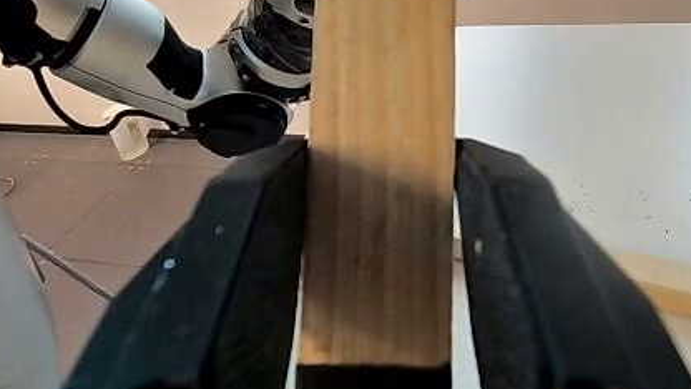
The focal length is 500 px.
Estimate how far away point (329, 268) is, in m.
0.09
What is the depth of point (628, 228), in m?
0.43
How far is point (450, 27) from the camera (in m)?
0.10
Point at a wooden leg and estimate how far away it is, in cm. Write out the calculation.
Pixel: (374, 351)
Opposite edges: (313, 99), (455, 102)
Span in the image = √((455 − 313)² + (102 − 99)²) = 142 px
True span ≈ 2.8 cm
Depth = focal length × true span ÷ span in the image = 500 × 2.8 ÷ 142 = 9.9 cm
